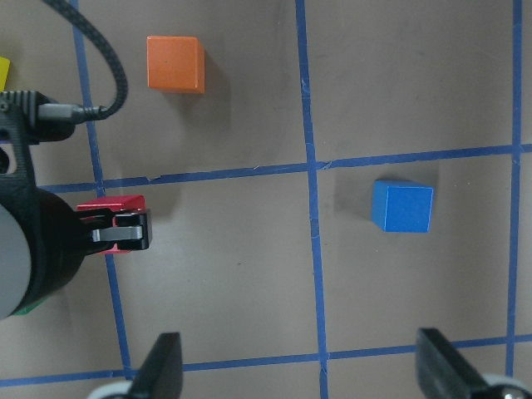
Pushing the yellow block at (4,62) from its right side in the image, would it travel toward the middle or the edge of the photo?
the edge
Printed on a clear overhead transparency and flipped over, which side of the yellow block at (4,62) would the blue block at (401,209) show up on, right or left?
left
